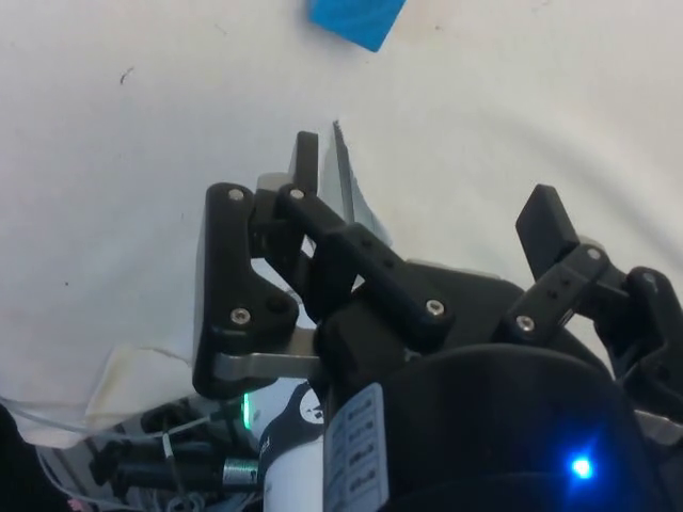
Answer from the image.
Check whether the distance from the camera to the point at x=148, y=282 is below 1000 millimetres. yes
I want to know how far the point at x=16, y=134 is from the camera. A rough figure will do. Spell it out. four hundred ninety-two millimetres
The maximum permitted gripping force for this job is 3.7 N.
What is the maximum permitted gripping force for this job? 3.7 N
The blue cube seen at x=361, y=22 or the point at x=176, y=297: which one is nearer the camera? the blue cube seen at x=361, y=22
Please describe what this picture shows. A black robotic gripper with a lit blue indicator extends over a white cloth-like surface, with a blue object partly visible at the top edge and cables at the lower left.
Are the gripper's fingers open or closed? The gripper's fingers are open.
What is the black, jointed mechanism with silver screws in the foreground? A robotic gripper
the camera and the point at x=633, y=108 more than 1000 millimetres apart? no
